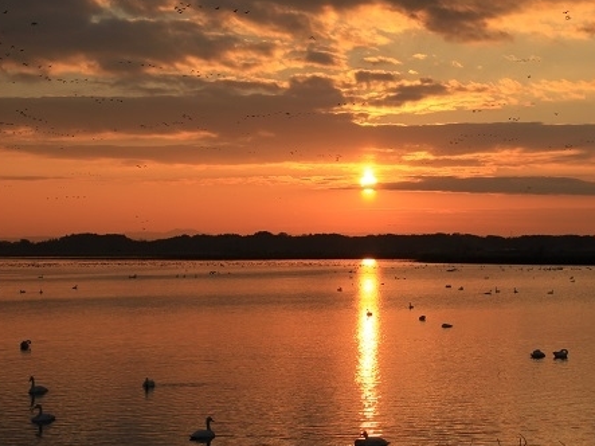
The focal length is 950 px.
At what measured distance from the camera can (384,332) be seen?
62.1 m

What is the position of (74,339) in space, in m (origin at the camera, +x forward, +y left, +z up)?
(59.01, 13.63, -7.14)

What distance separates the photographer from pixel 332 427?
1148 inches

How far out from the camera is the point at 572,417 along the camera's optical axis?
29571 mm

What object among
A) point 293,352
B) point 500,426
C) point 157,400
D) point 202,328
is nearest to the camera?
point 500,426

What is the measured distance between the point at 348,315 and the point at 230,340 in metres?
23.8

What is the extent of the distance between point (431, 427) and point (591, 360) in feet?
60.5

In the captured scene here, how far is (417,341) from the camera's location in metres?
55.1

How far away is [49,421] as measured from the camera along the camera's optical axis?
30.3 m

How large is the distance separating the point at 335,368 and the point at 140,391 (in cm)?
1011

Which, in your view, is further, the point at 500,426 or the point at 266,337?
the point at 266,337

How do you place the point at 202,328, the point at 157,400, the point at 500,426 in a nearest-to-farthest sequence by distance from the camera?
the point at 500,426 → the point at 157,400 → the point at 202,328

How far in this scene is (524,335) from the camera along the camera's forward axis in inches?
2280

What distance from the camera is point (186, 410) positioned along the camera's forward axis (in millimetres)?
32753

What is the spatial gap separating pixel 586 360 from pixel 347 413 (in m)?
17.4

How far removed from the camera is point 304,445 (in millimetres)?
26721

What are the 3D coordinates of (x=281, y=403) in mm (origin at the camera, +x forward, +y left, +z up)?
(33622, 563, -6407)

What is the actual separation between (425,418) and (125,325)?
40691mm

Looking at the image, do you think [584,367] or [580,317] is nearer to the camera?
[584,367]

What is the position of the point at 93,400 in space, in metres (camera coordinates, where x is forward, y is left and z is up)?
(35.26, 7.47, -6.54)

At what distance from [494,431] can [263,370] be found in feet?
55.4

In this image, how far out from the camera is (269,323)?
69.4m
